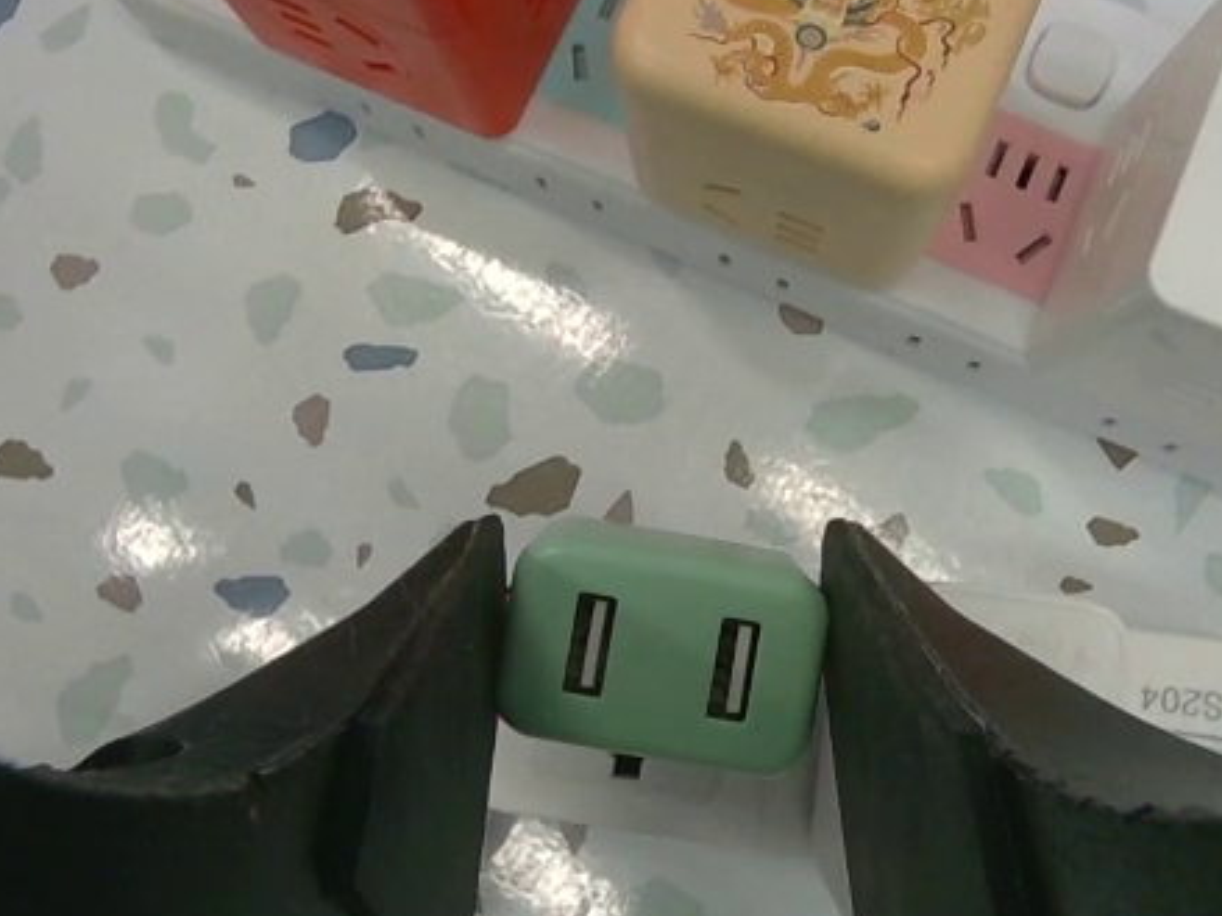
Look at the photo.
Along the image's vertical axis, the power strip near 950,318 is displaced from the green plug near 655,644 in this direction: up.
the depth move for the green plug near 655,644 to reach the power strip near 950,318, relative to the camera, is farther
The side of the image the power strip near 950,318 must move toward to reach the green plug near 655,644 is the left.
